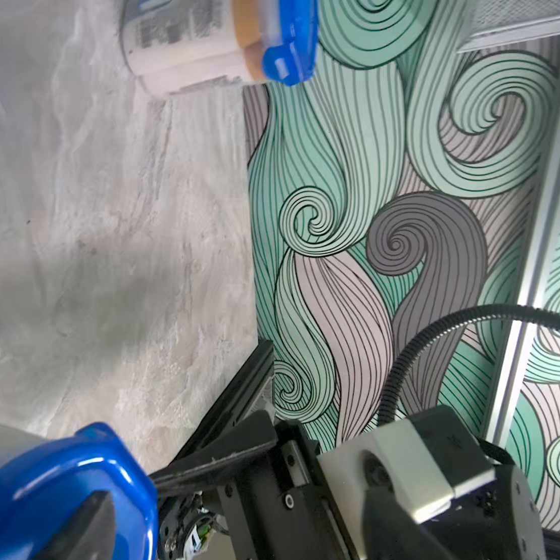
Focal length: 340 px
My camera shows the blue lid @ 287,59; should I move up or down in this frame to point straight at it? Direction: up.
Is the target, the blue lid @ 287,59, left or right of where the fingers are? My answer: right.
